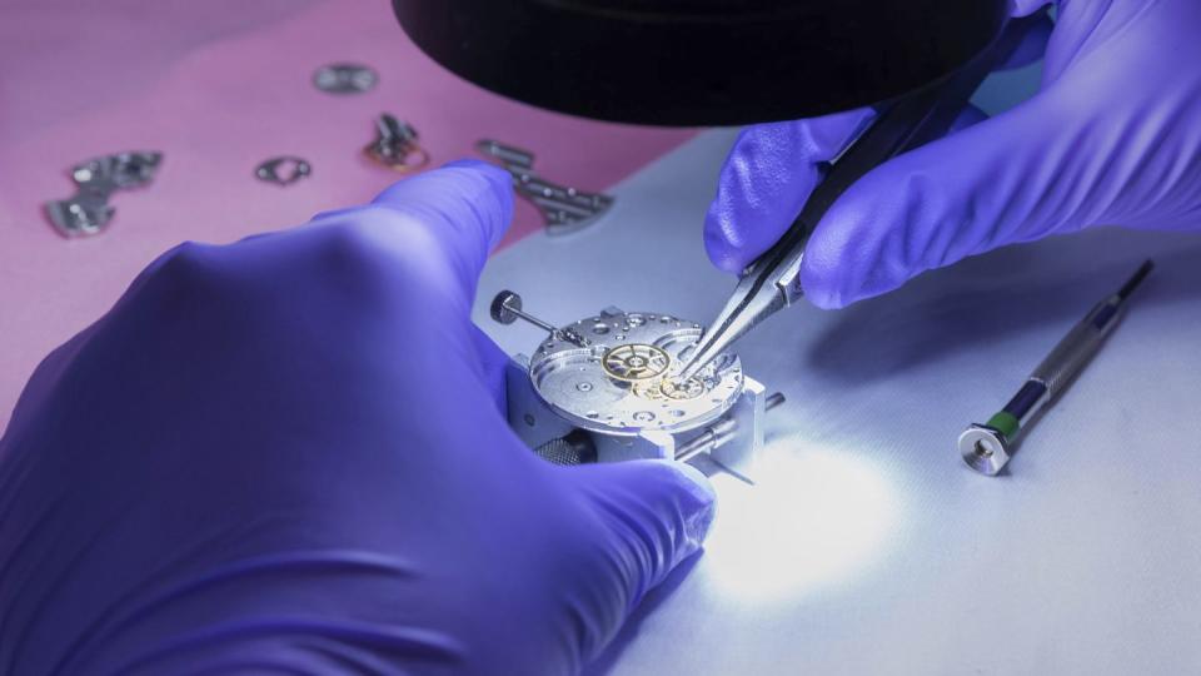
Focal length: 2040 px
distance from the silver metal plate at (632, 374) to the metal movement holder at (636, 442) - 0.011 metres
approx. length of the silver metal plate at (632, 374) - 0.030 metres
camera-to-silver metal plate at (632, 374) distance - 0.284 metres
